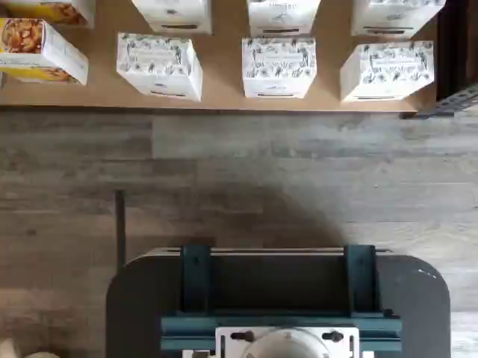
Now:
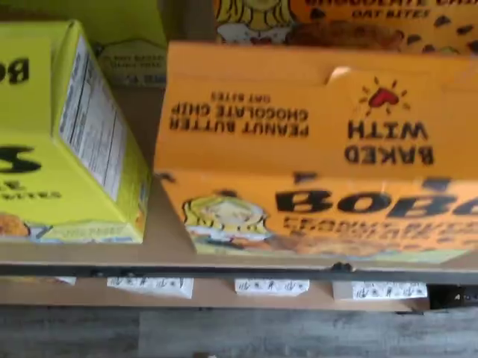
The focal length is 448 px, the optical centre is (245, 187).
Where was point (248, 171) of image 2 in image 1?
out of view
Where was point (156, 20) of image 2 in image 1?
out of view
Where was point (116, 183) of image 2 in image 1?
out of view
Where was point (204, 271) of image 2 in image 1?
out of view
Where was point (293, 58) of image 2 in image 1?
out of view
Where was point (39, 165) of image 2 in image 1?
out of view
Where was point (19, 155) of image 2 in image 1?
out of view
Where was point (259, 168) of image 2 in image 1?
out of view
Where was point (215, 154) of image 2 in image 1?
out of view
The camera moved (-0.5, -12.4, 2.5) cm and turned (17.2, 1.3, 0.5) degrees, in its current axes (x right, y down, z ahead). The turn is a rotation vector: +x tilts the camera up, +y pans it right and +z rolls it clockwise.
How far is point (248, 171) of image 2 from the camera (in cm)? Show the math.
Same point in image 1: out of view, so can't triangulate
Depth by eye ≈ 14.5 cm
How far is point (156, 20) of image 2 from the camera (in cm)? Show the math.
Same point in image 1: out of view, so can't triangulate
Depth by eye ≈ 26.0 cm
